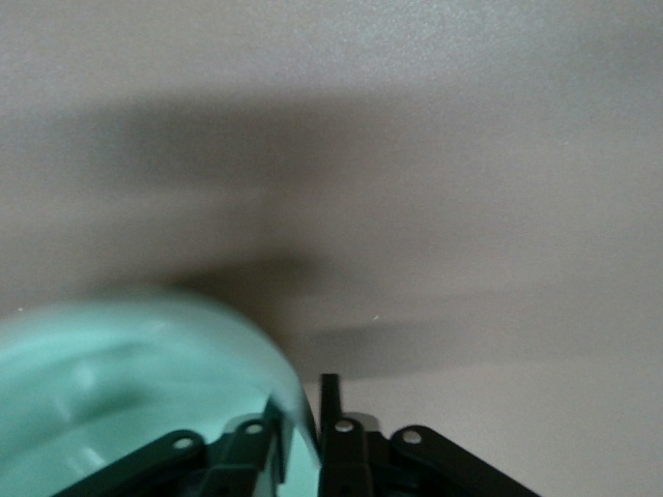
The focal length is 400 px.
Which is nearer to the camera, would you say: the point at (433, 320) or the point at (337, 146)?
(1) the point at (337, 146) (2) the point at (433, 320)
(1)
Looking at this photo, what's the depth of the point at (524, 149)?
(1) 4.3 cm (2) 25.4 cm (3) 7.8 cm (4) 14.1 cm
(4)
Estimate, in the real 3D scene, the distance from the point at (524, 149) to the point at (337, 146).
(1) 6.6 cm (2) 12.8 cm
(1)
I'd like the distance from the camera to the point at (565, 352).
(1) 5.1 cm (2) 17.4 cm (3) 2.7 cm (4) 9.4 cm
(2)
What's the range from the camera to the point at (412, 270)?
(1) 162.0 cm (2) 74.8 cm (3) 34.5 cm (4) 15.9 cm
(4)
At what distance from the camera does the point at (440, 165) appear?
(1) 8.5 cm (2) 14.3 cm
(2)
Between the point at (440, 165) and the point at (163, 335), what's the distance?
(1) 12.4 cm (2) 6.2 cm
(1)
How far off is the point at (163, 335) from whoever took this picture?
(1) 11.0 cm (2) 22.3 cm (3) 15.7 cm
(3)
